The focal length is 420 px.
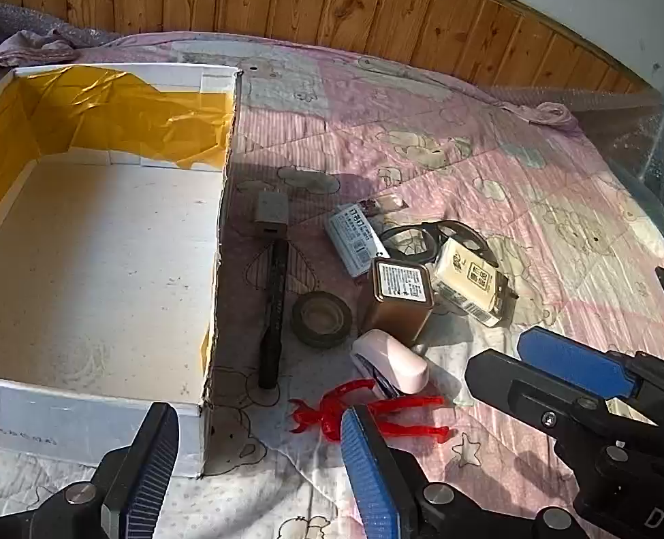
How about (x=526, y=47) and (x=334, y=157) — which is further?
(x=526, y=47)

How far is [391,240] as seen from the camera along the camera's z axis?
1.368ft

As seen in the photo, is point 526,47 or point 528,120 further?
point 528,120

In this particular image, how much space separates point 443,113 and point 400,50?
0.163 metres

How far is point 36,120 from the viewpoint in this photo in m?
0.323

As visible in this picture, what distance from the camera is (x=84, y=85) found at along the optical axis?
1.022 feet

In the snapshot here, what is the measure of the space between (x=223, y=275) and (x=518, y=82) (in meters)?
0.775

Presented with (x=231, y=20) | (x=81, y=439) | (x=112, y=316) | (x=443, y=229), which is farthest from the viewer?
(x=231, y=20)

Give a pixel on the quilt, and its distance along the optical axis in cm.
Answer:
[231,531], 21.1 cm

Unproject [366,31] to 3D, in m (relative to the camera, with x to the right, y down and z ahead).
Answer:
(0.078, -0.433, 0.677)

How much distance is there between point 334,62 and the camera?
0.689 m

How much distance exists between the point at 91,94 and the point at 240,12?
419 mm

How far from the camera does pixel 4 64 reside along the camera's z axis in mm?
431

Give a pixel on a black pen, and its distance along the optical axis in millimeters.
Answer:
(274, 314), 312 millimeters

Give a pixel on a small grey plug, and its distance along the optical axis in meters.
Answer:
(270,209), 0.374 meters

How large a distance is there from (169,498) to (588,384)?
0.787 ft

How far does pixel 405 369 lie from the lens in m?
0.278

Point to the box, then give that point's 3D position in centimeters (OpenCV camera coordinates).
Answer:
(13,395), at (-12.7, 5.0, 12.7)

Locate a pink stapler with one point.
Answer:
[391,365]

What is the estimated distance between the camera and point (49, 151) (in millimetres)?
356

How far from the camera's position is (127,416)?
0.142m

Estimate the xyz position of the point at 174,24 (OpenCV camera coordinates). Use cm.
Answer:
(-25.5, -44.3, 61.4)
